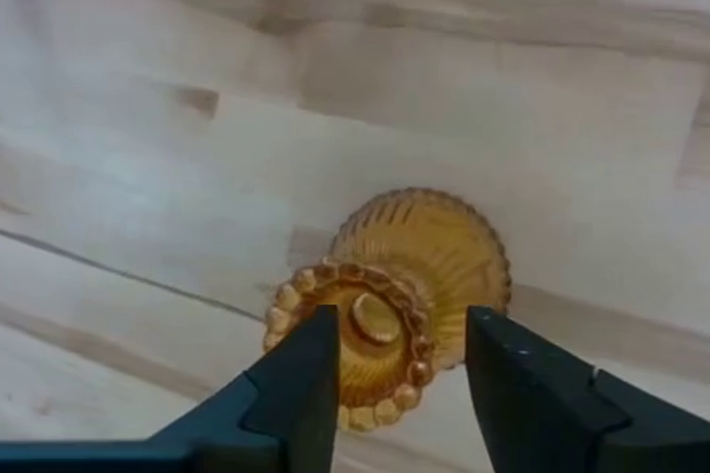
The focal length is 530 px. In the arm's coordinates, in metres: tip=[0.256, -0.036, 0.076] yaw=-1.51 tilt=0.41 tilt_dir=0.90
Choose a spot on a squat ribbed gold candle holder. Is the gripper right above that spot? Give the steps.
Squat ribbed gold candle holder: at (396, 299)
Spot straight below the gripper: (417, 332)
Error right in the picture ≈ -0.005 m
Error up in the picture ≈ 0.007 m
Picture right, in the arm's axes = (cos(yaw), sin(yaw)) = (cos(-1.51), sin(-1.51)) = (0.061, -0.998)
Picture up, in the arm's axes = (-sin(yaw), cos(yaw)) = (0.998, 0.061)
Move = error right * picture right + error up * picture up = -0.005 * (0.061, -0.998) + 0.007 * (0.998, 0.061) = (0.007, 0.005) m
Target = tip + move = (0.256, -0.036) + (0.007, 0.005) = (0.263, -0.031) m
Length of the move = sqrt(0.007^2 + 0.005^2) = 0.009 m
Lined up (within 0.02 m)? 0.009 < 0.02, so yes
